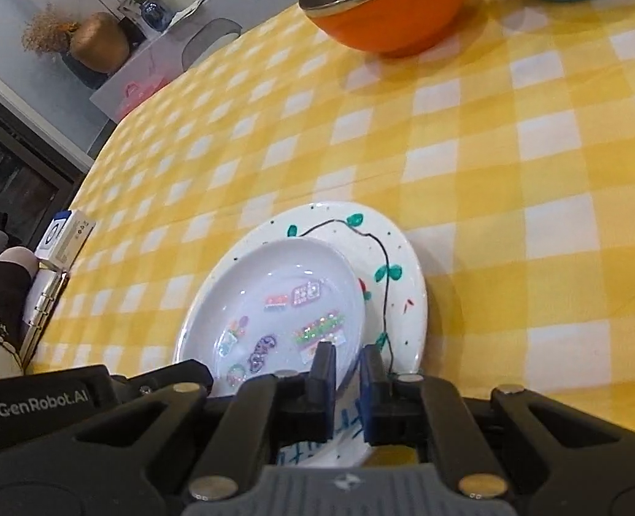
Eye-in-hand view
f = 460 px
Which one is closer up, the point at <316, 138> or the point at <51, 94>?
the point at <316, 138>
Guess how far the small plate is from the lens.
0.18 meters
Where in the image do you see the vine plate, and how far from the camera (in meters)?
<400, 262>, 0.16 meters
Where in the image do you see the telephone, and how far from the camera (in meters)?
I can't tell, because I don't see any telephone.
